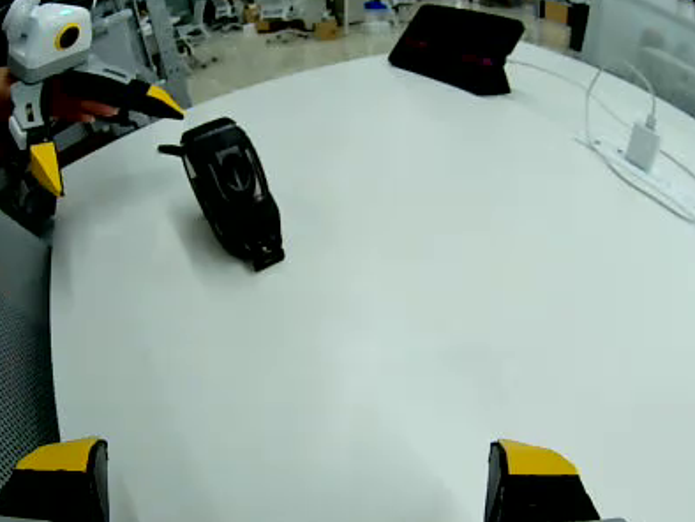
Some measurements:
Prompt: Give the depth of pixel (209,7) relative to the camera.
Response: 4.09m

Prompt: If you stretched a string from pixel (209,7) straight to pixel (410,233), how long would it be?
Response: 5.54m

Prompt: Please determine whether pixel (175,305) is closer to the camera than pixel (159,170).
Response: yes

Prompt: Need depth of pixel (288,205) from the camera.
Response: 0.28m

